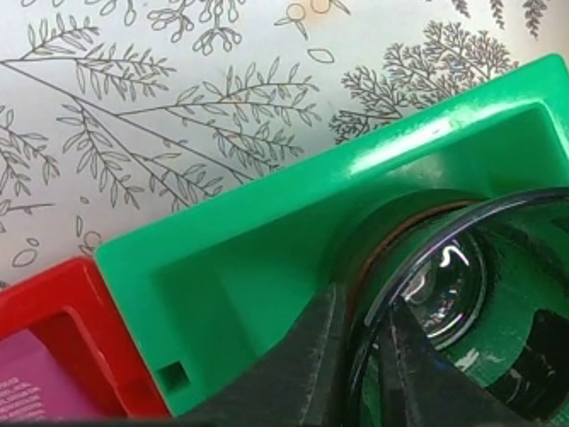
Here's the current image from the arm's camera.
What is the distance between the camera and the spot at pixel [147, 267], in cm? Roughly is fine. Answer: 16
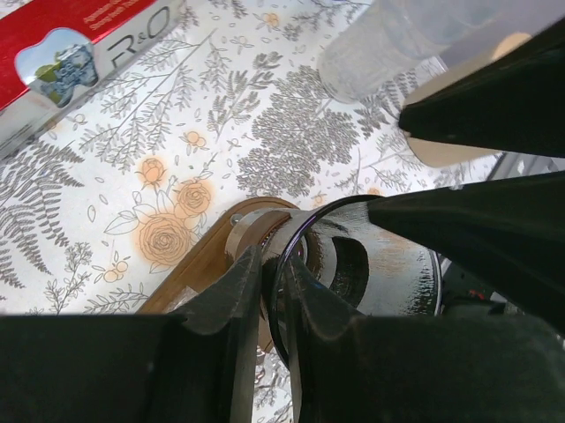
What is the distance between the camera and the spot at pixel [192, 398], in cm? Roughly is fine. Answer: 5
